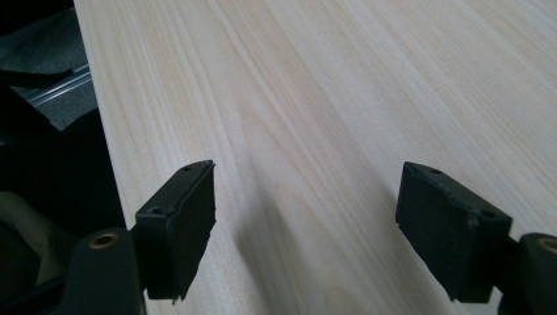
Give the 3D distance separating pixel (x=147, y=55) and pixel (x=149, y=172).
Pixel (x=147, y=55) and pixel (x=149, y=172) are 7.1 cm apart.
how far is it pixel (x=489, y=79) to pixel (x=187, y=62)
As the crow flies, pixel (x=489, y=79) to pixel (x=187, y=62) is 14.4 cm.
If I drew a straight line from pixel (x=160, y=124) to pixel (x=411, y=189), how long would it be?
The distance separating pixel (x=160, y=124) and pixel (x=411, y=189) is roughly 11.8 cm.
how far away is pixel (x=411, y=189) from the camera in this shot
From the lens, pixel (x=411, y=189) is about 8.3 cm away.
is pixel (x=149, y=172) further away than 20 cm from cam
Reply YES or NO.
NO
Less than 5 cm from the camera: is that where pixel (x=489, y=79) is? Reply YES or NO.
NO
